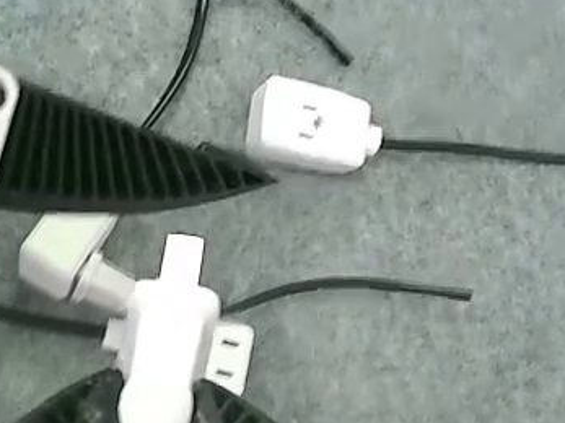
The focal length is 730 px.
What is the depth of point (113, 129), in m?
0.14
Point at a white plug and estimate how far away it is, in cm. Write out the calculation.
Position in the image: (311, 127)
Opposite edges: (251, 114), (381, 142)
Apparent size = sqrt((381 - 251)**2 + (142 - 114)**2) = 133 px
Real size ~ 5.9 cm
Depth = focal length * real size / apparent size = 730 * 5.9 / 133 = 32.4 cm
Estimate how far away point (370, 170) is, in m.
0.34
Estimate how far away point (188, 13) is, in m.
0.31
